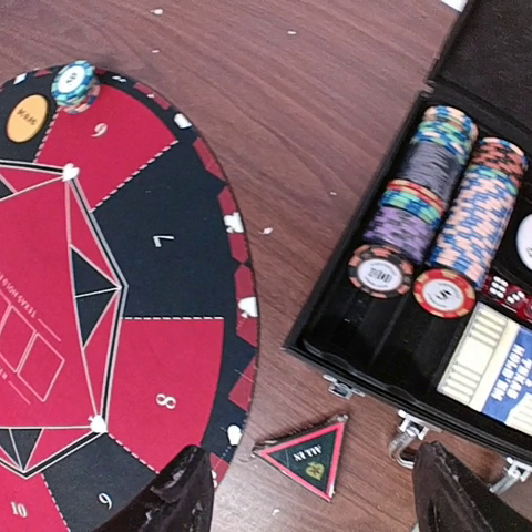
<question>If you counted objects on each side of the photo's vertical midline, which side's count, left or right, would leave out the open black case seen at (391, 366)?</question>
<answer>Left</answer>
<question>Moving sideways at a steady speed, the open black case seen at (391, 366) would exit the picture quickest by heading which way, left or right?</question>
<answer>Right</answer>
